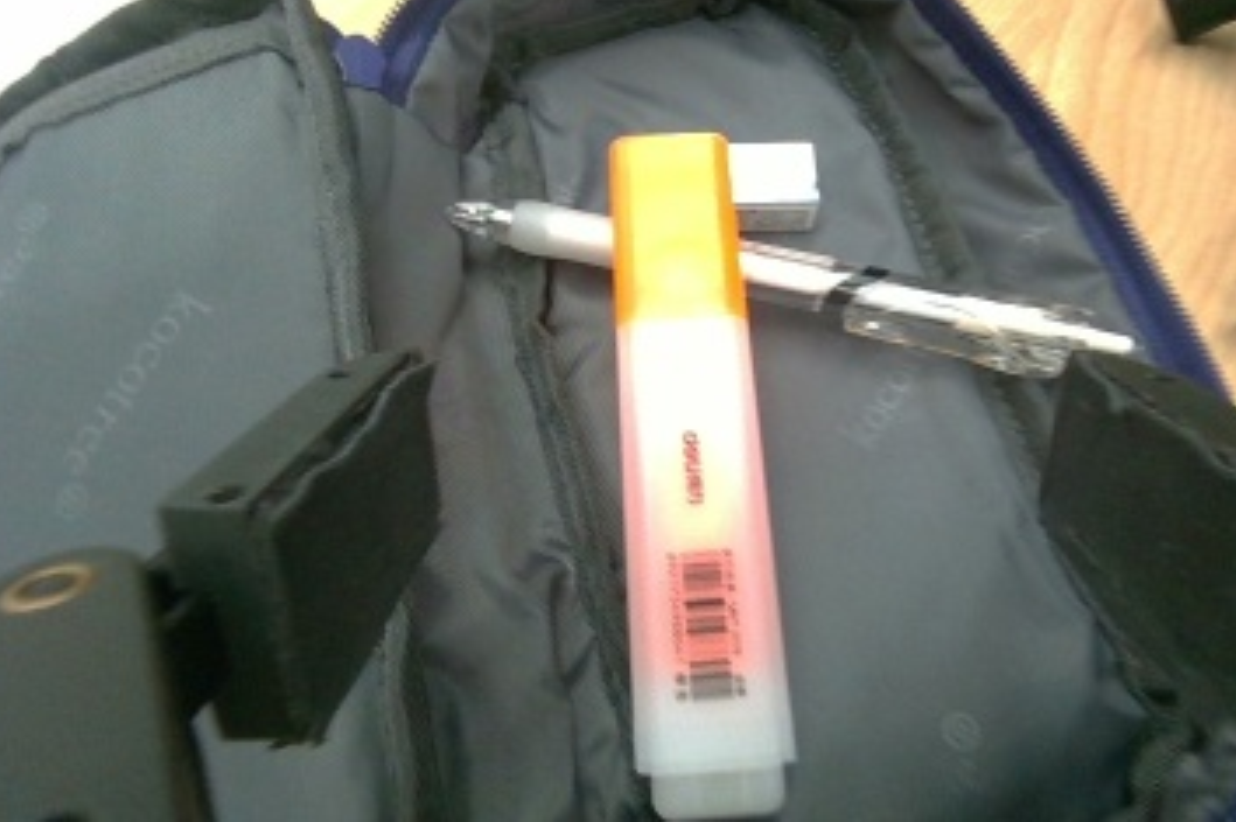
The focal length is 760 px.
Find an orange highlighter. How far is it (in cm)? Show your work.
Location: (712, 701)
Opposite edges: (626, 479), (762, 472)
Size in pixels = sqrt((762 - 626)^2 + (479 - 472)^2) = 136 px
Real size: about 2.3 cm
Depth = focal length * real size / size in pixels = 760 * 2.3 / 136 = 12.9 cm
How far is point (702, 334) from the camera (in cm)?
13.6
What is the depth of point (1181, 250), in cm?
19.3
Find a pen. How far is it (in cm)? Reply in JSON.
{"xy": [1010, 337], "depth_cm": 15.5}
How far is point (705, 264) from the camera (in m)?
0.141
